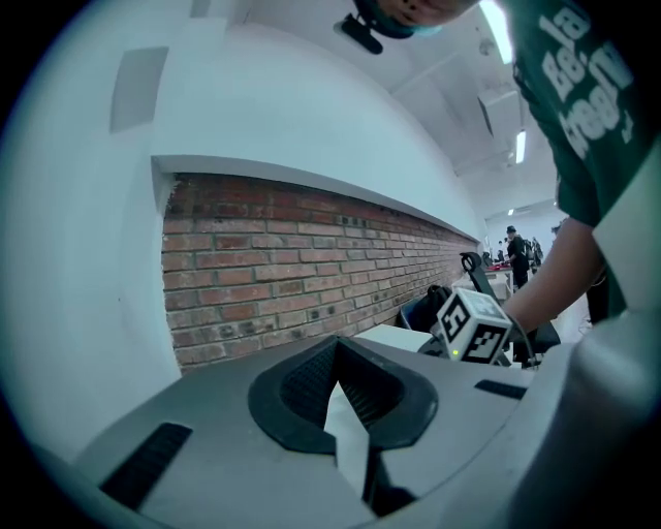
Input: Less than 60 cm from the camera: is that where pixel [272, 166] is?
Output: yes
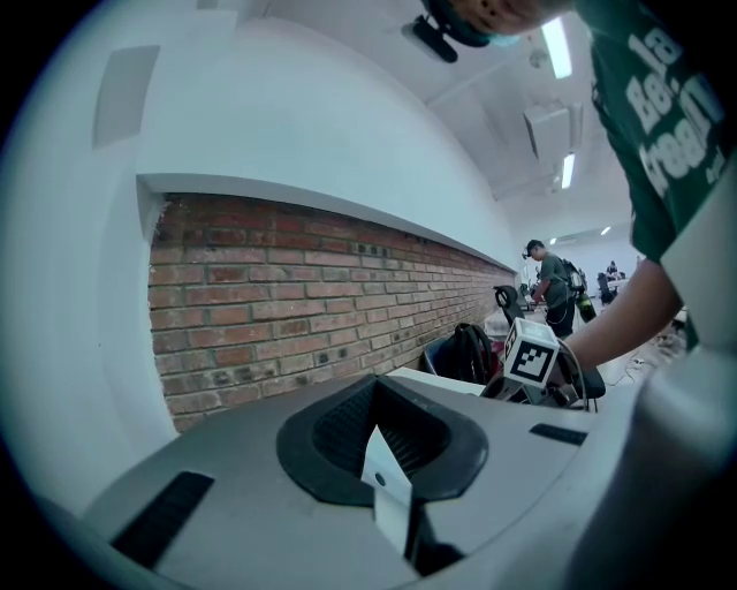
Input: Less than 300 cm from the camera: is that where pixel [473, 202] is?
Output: yes
